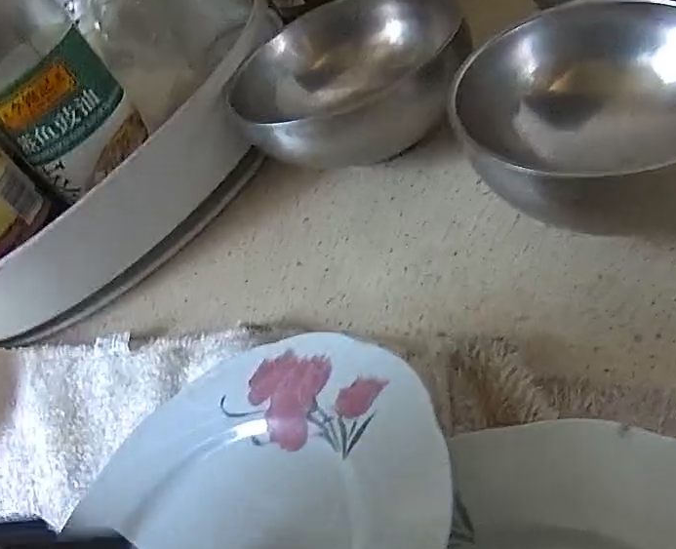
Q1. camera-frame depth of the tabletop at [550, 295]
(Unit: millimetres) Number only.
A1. 247

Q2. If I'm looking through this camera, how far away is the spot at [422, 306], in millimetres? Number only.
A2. 269

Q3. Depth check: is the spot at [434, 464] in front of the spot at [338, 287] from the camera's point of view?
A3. yes

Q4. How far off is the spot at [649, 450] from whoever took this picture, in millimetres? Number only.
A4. 167

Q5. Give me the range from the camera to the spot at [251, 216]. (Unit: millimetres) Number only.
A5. 356

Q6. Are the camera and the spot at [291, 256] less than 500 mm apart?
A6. yes

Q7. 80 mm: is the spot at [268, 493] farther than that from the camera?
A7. yes

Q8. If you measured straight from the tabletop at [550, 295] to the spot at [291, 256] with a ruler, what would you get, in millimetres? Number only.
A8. 120

